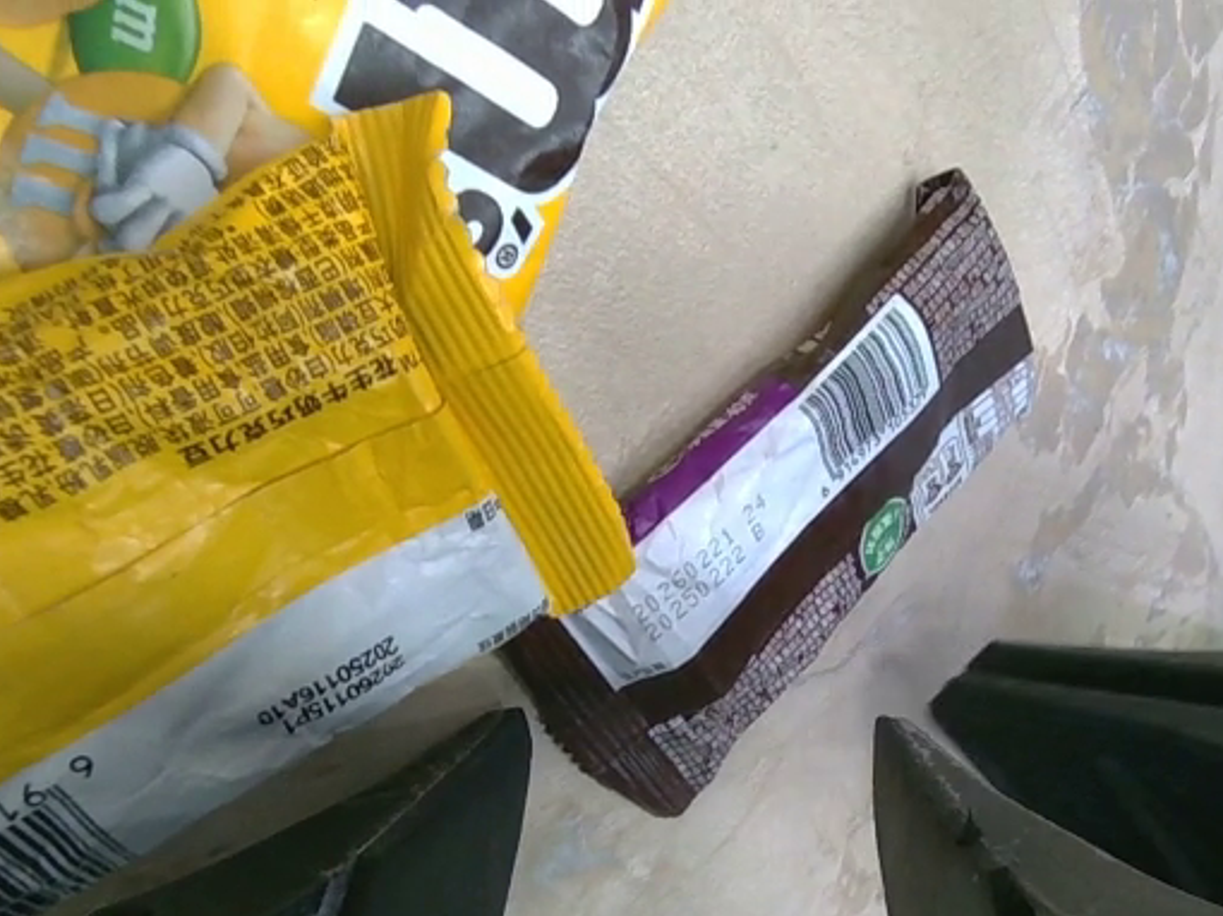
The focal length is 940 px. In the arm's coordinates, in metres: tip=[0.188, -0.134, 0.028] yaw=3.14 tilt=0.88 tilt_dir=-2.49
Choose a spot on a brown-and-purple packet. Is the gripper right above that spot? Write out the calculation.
Brown-and-purple packet: pixel (775, 516)
Spot straight below the gripper: (645, 705)
Offset right in the image ≈ 0.026 m
Offset up in the image ≈ 0.029 m
Image right, in the arm's axes = (cos(yaw), sin(yaw)) = (cos(3.14), sin(3.14)) = (-1.000, 0.002)
Image up, in the arm's axes = (-sin(yaw), cos(yaw)) = (-0.002, -1.000)
Move = offset right * image right + offset up * image up = 0.026 * (-1.000, 0.002) + 0.029 * (-0.002, -1.000) = (-0.026, -0.029) m
Goal = tip + move = (0.188, -0.134) + (-0.026, -0.029) = (0.162, -0.163) m
Distance to move = sqrt((-0.026)^2 + (-0.029)^2) = 0.039 m
Lined up (within 0.02 m)? 0.039 >= 0.02, so no
